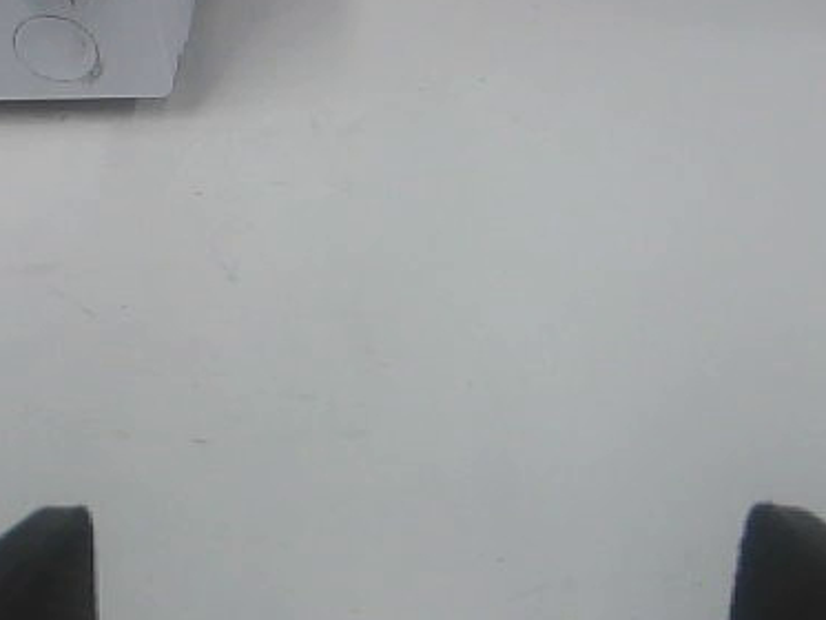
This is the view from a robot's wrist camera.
Is the small round button seen at <56, 47> small enough across to fit a 0.96 inches opening? (Y/N)
=> N
